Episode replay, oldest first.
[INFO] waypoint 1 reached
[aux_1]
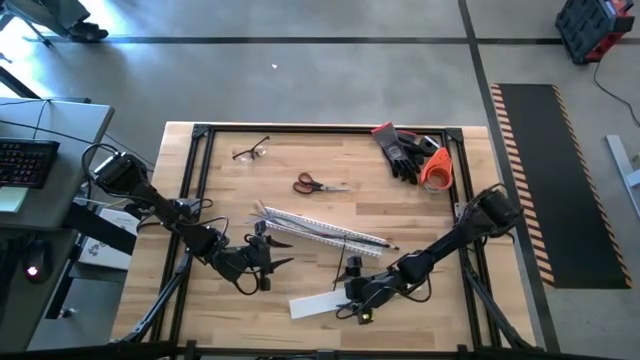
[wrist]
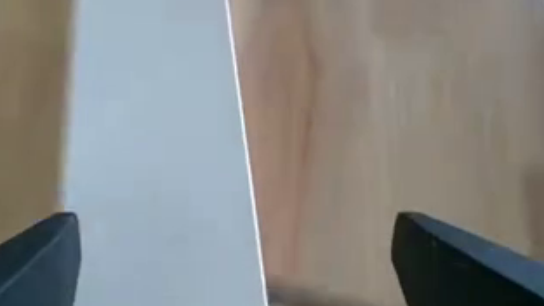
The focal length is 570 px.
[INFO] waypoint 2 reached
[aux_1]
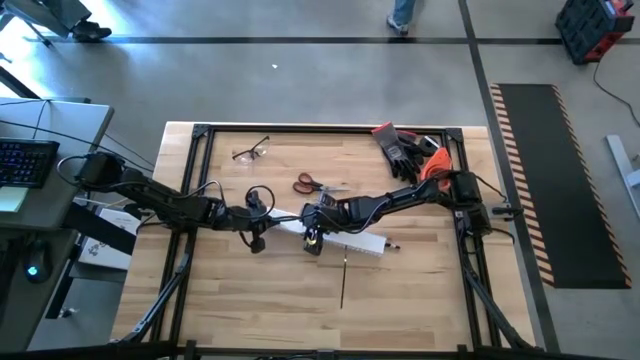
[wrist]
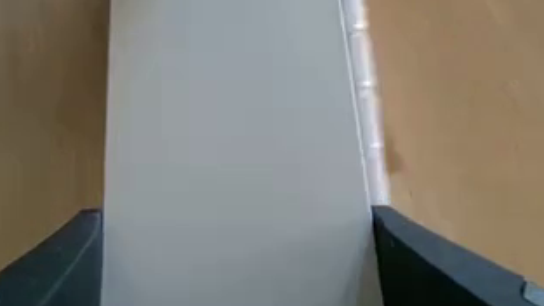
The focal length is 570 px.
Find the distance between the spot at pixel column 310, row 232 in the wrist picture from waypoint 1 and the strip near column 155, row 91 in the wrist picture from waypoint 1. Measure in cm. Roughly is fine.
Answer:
6 centimetres.
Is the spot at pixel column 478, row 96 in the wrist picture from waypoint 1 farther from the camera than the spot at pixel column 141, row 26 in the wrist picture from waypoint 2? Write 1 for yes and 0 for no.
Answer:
1
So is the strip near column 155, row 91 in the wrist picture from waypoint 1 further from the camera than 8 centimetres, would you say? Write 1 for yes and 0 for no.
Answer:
1
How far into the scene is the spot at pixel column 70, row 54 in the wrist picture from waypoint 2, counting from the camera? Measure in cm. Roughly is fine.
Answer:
17 centimetres.
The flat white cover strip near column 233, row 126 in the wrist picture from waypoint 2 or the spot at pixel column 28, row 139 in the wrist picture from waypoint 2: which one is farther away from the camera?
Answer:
The spot at pixel column 28, row 139 in the wrist picture from waypoint 2.
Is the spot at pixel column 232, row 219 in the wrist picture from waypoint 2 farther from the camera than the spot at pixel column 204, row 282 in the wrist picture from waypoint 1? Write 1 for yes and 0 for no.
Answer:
0
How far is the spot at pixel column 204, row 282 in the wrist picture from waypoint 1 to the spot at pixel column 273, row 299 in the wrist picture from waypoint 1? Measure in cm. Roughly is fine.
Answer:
2 centimetres.
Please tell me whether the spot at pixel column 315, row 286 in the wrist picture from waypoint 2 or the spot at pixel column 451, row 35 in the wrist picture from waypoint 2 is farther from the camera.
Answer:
The spot at pixel column 451, row 35 in the wrist picture from waypoint 2.
